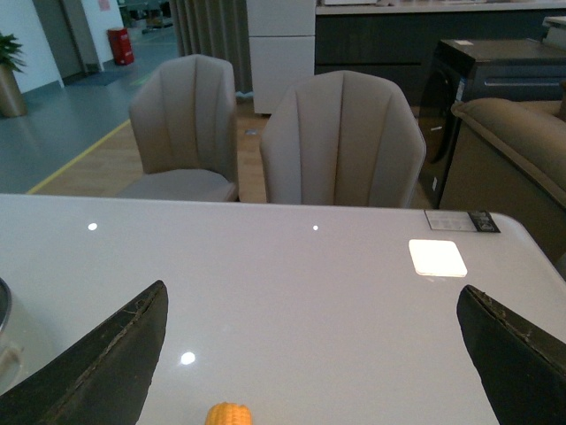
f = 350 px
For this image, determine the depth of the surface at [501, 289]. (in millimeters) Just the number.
587
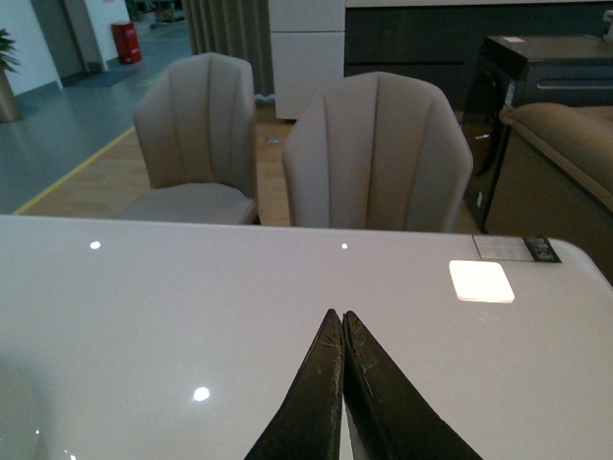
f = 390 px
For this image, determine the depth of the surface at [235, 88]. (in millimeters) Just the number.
1207
